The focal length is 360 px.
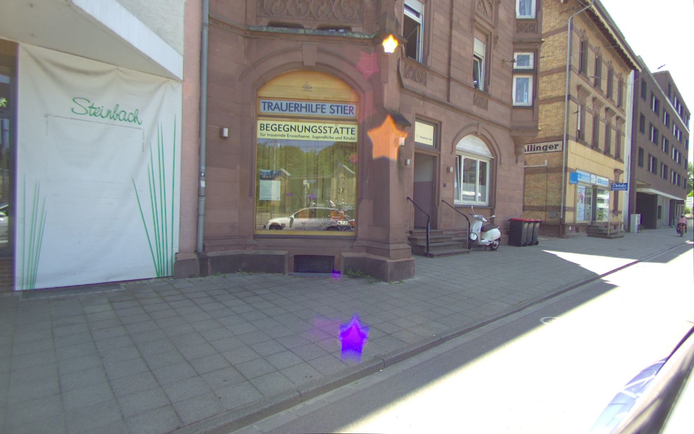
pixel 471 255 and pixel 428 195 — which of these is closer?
pixel 471 255

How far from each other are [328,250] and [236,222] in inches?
73.8

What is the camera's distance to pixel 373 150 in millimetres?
7207

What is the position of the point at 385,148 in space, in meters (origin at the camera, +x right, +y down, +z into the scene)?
(0.83, -1.20, 6.94)

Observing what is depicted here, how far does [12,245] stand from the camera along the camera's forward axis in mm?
4890

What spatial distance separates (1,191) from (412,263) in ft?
24.8

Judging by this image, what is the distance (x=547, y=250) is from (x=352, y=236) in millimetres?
8802

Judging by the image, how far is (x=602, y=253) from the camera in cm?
1263

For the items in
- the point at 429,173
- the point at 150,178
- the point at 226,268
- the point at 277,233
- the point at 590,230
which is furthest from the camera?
the point at 590,230

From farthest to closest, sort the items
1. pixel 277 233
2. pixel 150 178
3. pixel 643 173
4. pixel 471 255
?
pixel 643 173, pixel 471 255, pixel 277 233, pixel 150 178

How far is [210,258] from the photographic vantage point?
6431mm

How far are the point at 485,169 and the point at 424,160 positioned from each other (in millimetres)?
3772

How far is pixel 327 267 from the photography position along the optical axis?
7.27 metres

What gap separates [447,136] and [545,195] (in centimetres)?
1204

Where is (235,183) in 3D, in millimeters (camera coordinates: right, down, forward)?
(-2067, -542, 6938)

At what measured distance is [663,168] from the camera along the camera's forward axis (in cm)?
3817

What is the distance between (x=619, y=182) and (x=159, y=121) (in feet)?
97.1

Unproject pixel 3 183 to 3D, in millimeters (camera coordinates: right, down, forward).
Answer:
(-4932, -407, 5214)

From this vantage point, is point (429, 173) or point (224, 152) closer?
point (224, 152)

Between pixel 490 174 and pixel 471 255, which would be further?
pixel 490 174

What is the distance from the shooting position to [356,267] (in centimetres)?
704

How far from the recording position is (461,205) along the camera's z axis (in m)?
12.4

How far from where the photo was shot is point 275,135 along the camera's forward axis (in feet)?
24.0
